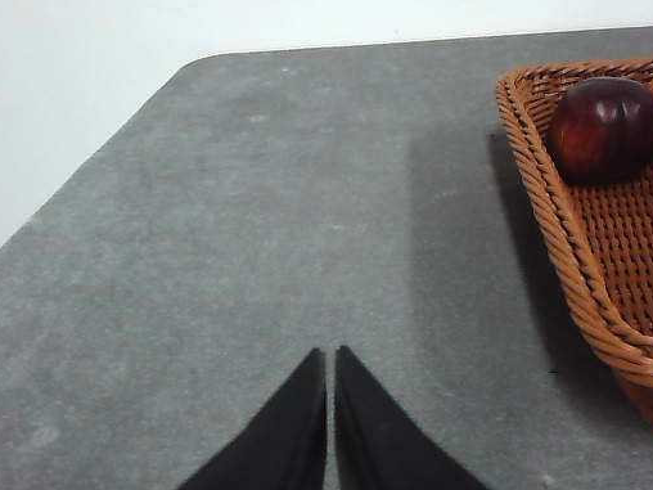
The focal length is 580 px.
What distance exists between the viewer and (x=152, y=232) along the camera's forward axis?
0.396 m

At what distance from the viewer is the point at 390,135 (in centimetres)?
48.8

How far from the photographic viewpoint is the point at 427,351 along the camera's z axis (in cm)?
28.1

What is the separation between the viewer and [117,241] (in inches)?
15.40

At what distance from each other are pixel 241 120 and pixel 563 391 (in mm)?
397

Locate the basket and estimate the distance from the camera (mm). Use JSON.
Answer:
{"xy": [579, 250], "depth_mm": 232}

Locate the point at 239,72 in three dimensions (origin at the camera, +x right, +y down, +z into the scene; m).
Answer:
(-0.104, -0.208, 0.698)

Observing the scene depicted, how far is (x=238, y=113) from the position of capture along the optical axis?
0.575m

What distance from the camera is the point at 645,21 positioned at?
669 mm

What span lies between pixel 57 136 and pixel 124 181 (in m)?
0.408

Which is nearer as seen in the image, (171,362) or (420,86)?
(171,362)

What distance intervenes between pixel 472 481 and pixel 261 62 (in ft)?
2.299

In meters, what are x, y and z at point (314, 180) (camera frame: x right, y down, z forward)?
(-0.009, -0.048, 0.435)

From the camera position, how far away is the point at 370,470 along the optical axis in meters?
0.079

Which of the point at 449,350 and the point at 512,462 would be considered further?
the point at 449,350

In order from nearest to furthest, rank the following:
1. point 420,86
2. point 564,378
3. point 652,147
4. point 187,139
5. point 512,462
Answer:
point 512,462 < point 564,378 < point 652,147 < point 187,139 < point 420,86

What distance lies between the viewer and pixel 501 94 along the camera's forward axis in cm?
37.9

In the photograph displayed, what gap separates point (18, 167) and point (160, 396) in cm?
68.1
